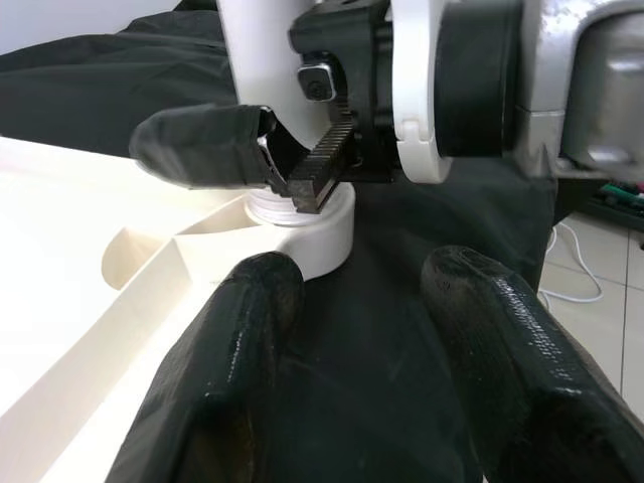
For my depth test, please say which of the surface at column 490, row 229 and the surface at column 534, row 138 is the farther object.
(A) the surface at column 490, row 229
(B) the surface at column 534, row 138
(A)
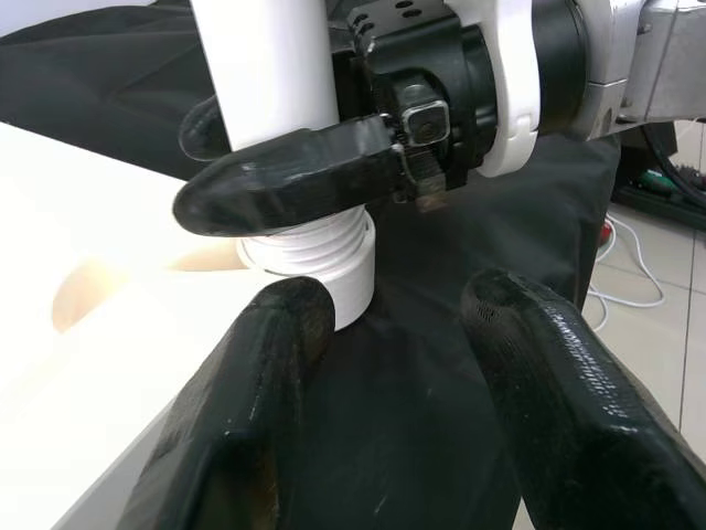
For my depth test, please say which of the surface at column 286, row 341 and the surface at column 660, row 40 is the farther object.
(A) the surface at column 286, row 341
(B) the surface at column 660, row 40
(B)
